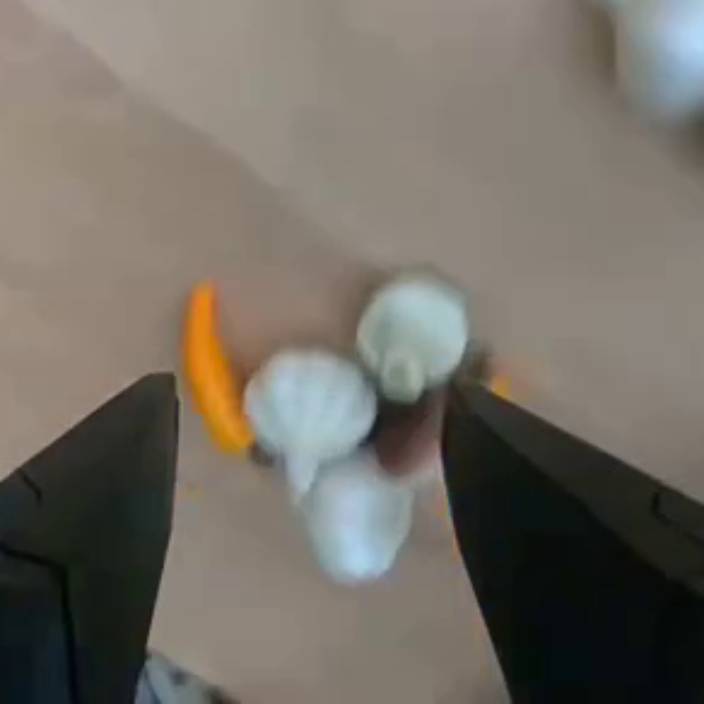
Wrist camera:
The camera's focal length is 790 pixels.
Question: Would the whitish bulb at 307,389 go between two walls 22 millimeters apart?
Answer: No.

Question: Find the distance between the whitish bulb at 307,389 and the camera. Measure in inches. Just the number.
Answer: 8.4

